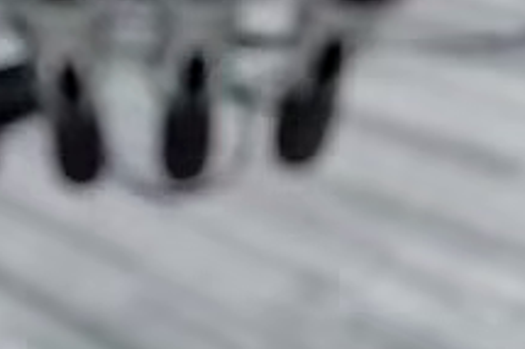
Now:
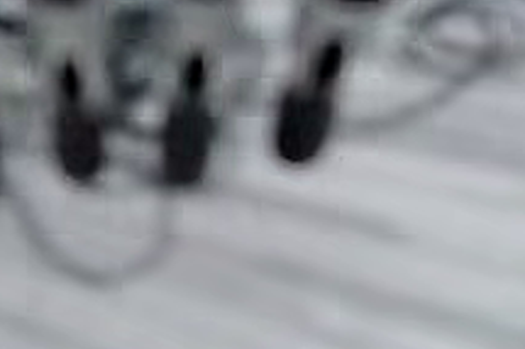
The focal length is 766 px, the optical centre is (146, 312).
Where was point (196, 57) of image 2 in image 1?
on the gripper
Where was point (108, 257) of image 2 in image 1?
hidden
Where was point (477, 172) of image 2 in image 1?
out of view
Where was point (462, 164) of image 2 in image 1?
out of view
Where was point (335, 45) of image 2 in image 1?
on the gripper
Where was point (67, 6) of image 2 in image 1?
on the gripper
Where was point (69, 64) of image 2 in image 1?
on the gripper
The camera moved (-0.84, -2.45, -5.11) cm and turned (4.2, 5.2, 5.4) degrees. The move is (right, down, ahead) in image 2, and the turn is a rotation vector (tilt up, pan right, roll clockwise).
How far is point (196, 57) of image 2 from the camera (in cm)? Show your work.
In image 1: it moves with the camera, so can't triangulate
Estimated depth: about 14.5 cm
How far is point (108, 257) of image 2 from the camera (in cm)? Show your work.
In image 1: hidden, so can't triangulate
Estimated depth: about 85.5 cm
